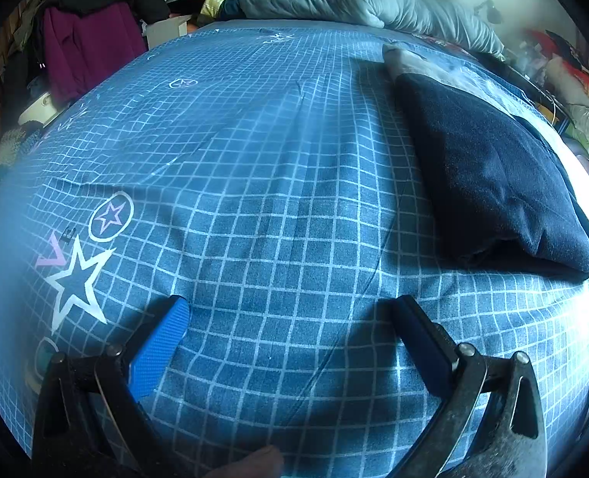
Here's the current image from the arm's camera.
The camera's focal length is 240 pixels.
**depth of the point at (362, 68)
Measure in centimeters. Number only.**
30.7

**Tell me the distance between the camera and the point at (338, 397). Measure in centimeters. Number only.**
9.5

**i need the depth for the point at (158, 334)
Measure in centimeters. Number only.**
8.0

